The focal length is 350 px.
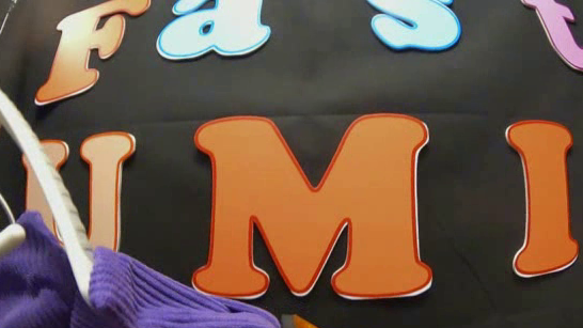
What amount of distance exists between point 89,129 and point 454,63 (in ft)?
2.39

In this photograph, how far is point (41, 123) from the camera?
0.63m

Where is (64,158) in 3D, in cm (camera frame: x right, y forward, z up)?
(-46.6, 59.4, 1.5)

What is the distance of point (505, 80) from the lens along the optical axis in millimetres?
545

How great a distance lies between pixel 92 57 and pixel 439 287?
885 mm

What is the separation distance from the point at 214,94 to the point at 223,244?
29.7 cm

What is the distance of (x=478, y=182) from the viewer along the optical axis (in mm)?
501

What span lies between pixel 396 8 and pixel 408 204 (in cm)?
44.7

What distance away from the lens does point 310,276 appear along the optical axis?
490mm

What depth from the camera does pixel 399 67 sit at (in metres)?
0.57

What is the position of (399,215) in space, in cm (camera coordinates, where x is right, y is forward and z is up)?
(16.5, 49.5, -8.7)

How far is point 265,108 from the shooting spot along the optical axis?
0.57m

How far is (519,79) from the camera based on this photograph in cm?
54.3

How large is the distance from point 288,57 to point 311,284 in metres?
0.44

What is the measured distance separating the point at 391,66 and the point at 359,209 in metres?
0.29

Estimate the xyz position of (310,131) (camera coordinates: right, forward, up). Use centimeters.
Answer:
(3.0, 54.7, 5.8)

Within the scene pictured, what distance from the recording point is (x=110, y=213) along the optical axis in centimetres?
55.1

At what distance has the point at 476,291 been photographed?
0.46 metres
